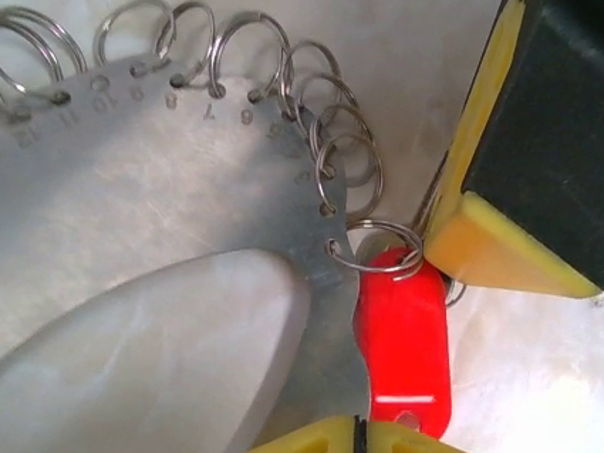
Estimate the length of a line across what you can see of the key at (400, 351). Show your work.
True span ≈ 2.2 cm
Endpoints: (361, 353), (447, 349)
Apparent span = √((447 - 361)² + (353 - 349)²) = 86 px
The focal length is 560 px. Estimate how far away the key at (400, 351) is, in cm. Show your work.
Distance = focal length · true span / apparent span = 560 · 2.2 / 86 = 14.3 cm
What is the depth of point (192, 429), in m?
0.125
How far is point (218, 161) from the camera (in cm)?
14.4
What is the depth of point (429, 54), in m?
0.169
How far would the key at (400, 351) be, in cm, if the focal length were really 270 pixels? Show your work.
Distance = focal length · true span / apparent span = 270 · 2.2 / 86 = 6.9 cm
